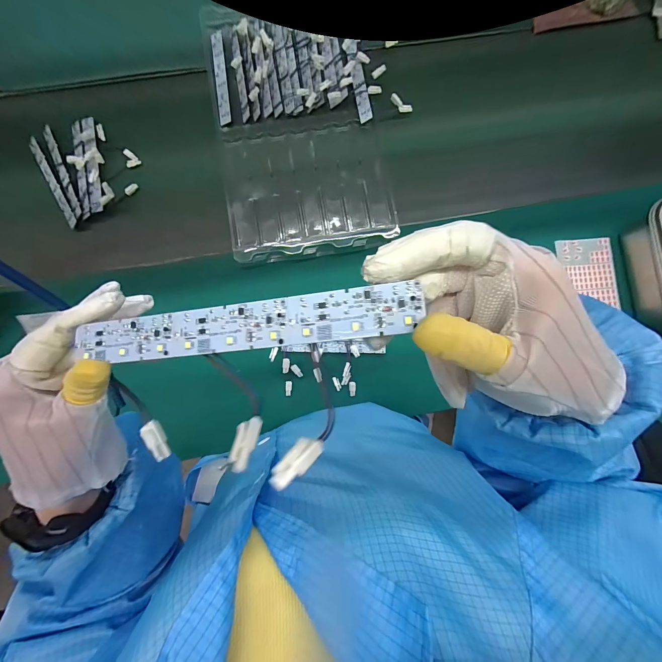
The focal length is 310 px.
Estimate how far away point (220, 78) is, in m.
0.60
